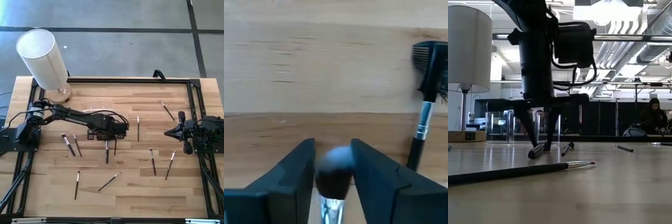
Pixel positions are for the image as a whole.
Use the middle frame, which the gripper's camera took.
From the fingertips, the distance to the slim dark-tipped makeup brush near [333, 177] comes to 1.6cm.
